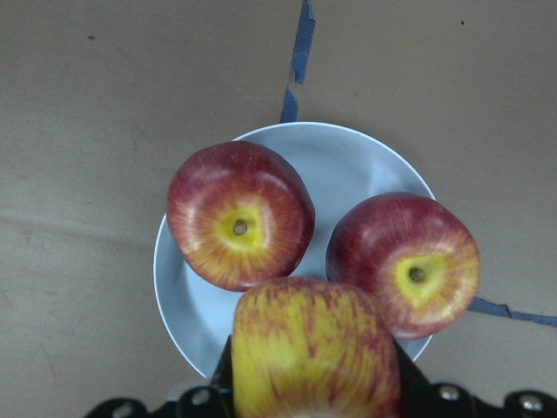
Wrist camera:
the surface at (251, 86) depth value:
248 mm
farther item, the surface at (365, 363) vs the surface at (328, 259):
the surface at (328, 259)
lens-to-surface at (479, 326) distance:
273 mm
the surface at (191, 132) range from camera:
251 mm
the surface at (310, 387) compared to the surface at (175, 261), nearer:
the surface at (310, 387)
